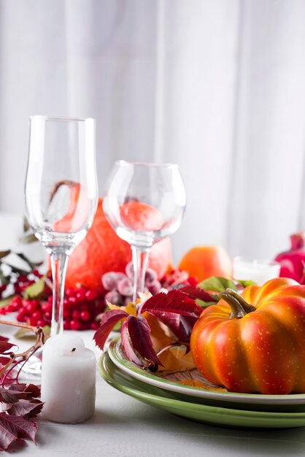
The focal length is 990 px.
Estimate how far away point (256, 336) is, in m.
0.686
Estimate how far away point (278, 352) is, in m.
0.684
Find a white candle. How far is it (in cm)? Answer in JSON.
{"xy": [68, 379], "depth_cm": 71.2}
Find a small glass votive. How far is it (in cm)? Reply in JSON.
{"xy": [255, 270], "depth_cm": 111.3}
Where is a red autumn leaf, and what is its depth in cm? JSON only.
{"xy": [171, 304], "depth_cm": 75.1}
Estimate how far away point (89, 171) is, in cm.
81.0
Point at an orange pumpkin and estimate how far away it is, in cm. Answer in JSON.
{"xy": [107, 253], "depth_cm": 107.2}
